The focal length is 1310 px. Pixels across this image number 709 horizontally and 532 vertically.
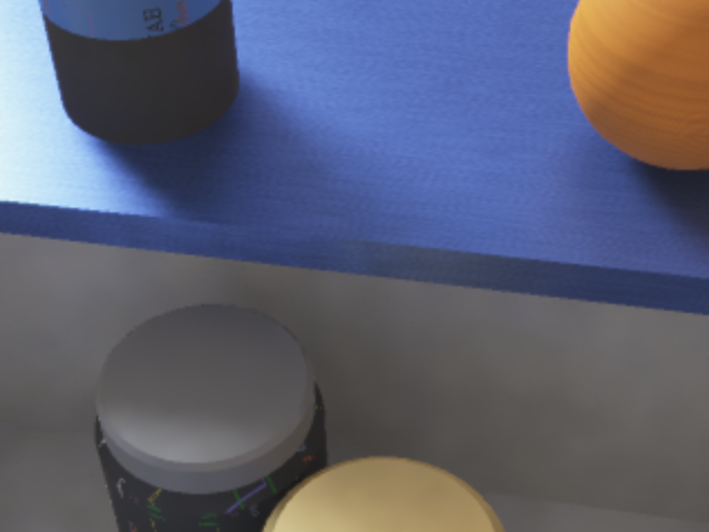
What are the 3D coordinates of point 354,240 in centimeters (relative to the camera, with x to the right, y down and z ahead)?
(0.0, -0.7, 38.6)

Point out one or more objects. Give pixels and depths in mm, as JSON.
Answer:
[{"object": "jar", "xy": [204, 445], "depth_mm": 389}]

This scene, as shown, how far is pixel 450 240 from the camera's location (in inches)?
15.13

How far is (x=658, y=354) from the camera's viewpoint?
0.448 metres

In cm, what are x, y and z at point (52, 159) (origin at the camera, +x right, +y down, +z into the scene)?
(-9.6, -3.4, 41.4)

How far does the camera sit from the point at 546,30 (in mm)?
457

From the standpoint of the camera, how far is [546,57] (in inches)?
17.57

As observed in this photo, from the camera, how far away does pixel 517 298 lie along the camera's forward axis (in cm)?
44.1

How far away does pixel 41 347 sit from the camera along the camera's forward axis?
508mm

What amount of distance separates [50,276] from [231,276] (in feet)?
0.232

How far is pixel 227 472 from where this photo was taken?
0.386m

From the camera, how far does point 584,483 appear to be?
1.659 feet
